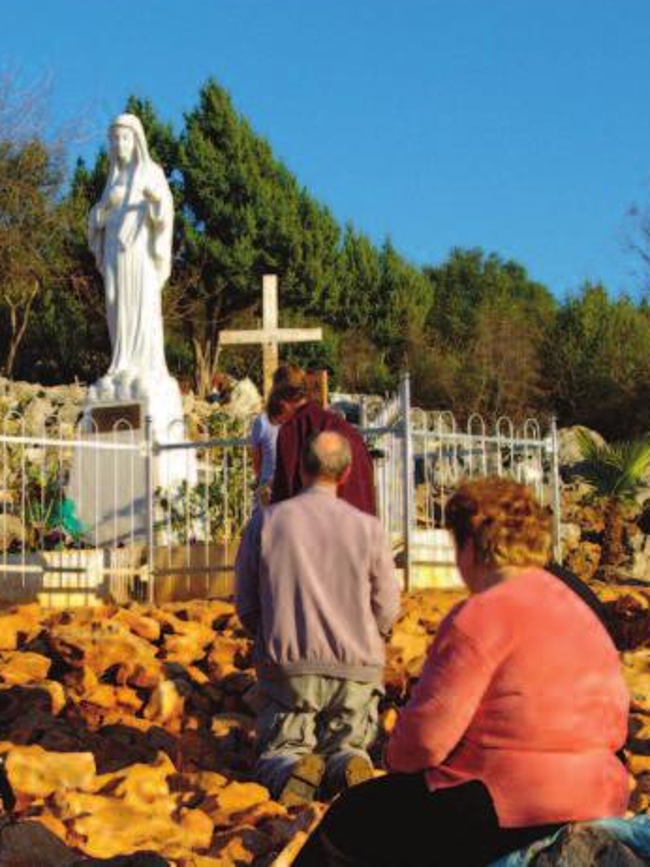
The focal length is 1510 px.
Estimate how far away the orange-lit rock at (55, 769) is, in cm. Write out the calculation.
Edge pixels: (6, 771), (96, 771)
Real span ≈ 33.8 cm
Apparent span = 96 - 6 = 90 px
Depth = focal length · real span / apparent span = 1510 · 33.8 / 90 = 567.1 cm
